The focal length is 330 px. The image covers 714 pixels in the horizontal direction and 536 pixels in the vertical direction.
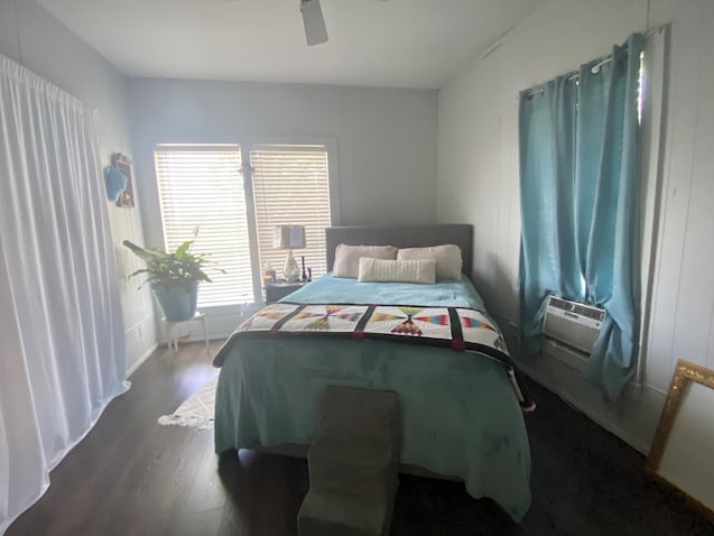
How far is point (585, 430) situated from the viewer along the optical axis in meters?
1.93

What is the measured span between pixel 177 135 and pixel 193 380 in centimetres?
237

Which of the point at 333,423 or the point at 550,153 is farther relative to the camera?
the point at 550,153

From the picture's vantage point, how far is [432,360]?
1470mm

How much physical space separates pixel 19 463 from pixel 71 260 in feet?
3.63

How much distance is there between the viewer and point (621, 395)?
1.84 metres

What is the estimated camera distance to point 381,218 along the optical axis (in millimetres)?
3787

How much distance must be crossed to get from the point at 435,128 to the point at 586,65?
1998 mm

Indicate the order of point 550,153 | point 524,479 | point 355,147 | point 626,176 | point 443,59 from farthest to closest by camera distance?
point 355,147, point 443,59, point 550,153, point 626,176, point 524,479

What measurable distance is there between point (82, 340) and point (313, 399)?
1.62 m

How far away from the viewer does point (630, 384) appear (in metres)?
1.76

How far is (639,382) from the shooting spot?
1.73m

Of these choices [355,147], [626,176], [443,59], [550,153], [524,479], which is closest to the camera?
[524,479]

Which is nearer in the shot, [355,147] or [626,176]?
[626,176]

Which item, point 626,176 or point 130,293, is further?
point 130,293

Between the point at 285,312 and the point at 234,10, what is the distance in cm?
197

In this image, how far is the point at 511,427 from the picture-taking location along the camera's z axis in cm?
135

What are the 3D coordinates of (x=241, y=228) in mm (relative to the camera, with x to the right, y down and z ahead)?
(-1248, -430, 3553)

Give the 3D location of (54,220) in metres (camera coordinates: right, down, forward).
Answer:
(-1.77, -0.28, 1.92)

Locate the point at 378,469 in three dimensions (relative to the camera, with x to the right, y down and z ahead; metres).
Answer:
(0.08, 0.80, 1.30)

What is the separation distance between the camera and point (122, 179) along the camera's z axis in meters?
2.74

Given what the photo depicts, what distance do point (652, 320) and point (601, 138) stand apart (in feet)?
3.28

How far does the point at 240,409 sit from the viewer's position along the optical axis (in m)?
1.71
